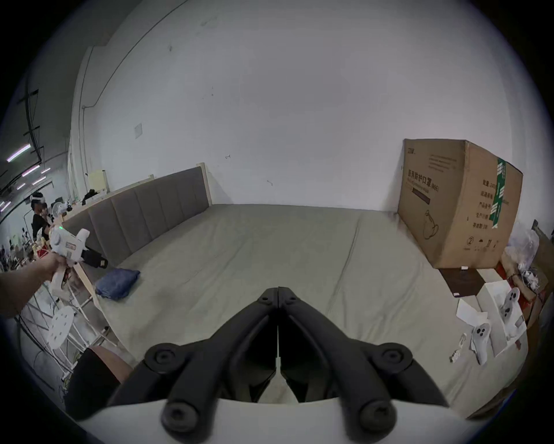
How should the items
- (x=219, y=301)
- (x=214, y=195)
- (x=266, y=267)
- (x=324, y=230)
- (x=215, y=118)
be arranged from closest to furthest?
(x=219, y=301) → (x=266, y=267) → (x=324, y=230) → (x=215, y=118) → (x=214, y=195)

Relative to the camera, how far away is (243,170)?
47.06 inches

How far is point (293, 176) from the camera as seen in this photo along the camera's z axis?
1100 millimetres

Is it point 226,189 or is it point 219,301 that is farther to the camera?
point 226,189

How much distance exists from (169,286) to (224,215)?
26.41 inches

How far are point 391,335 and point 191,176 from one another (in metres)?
1.447

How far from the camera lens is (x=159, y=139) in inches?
51.62

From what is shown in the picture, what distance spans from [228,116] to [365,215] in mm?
1190

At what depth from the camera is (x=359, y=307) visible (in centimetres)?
38.5

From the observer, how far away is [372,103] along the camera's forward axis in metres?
0.721

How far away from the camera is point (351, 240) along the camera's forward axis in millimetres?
699

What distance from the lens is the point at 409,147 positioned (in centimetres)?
69.5

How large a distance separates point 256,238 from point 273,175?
55.1 centimetres

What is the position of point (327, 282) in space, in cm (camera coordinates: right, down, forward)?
(16.4, 19.4, 49.2)

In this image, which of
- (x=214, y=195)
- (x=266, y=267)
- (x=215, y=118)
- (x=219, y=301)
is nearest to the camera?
(x=219, y=301)

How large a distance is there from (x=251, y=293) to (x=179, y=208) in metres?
0.909

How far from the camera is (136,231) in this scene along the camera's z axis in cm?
73.6

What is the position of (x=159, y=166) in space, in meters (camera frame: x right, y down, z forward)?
(-1.316, -0.620, 1.468)

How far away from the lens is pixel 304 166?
1046 mm

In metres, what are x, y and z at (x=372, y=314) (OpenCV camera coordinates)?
(0.261, 0.252, 0.353)

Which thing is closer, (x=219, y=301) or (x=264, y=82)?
(x=219, y=301)

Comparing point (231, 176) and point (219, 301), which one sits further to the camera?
point (231, 176)

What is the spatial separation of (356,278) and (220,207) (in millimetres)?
1135
